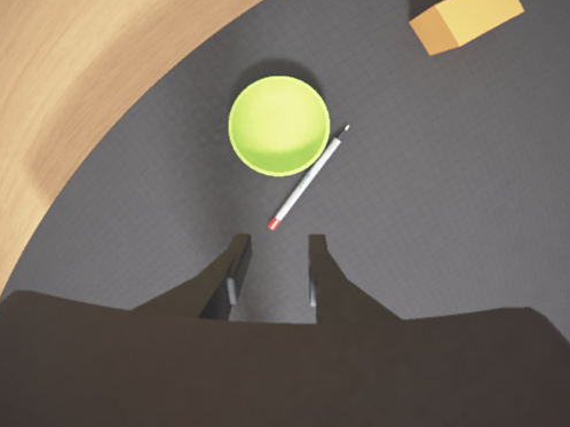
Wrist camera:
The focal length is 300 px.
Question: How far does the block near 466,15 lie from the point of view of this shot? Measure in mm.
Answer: Around 195 mm.

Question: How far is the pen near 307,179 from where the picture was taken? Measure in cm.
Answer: Around 32.3 cm.

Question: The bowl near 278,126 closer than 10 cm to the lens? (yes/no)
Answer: No.

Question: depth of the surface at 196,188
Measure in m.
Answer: Around 0.340 m.

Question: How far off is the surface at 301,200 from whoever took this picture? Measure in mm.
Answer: Around 341 mm.

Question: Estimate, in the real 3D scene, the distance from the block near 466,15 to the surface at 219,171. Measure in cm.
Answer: Around 31.1 cm.

